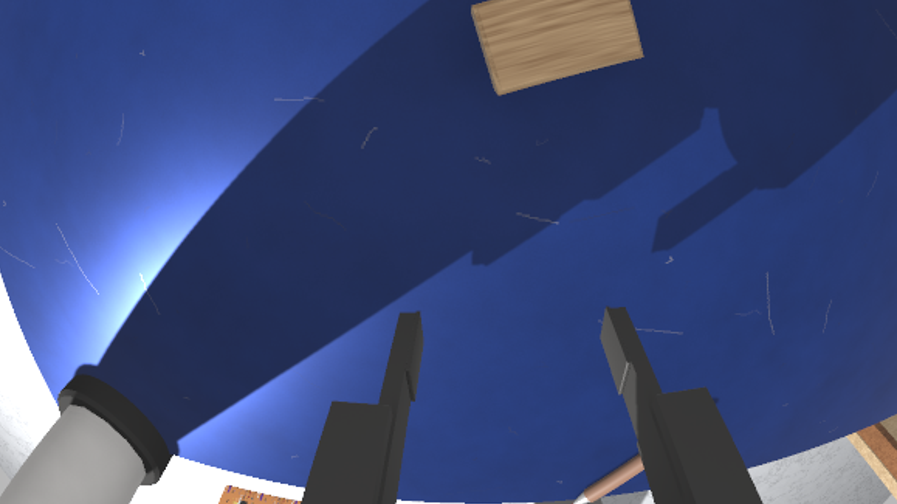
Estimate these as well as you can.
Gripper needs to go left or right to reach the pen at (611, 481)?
right
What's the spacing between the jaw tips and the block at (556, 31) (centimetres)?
about 9.6 centimetres
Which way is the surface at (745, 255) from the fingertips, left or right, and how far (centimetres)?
10.8 centimetres right
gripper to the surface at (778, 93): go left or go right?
right
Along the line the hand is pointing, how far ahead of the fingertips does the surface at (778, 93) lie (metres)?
about 0.037 metres
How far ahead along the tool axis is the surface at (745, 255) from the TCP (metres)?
about 0.031 metres
